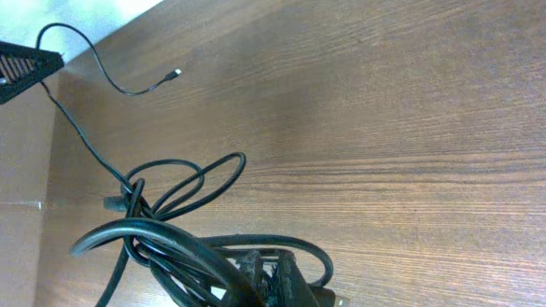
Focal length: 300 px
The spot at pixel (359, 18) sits fifteen inches from the camera.
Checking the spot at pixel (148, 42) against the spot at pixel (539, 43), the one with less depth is the spot at pixel (539, 43).
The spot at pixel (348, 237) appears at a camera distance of thirteen inches.
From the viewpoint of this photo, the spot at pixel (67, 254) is twenty-nine inches away.
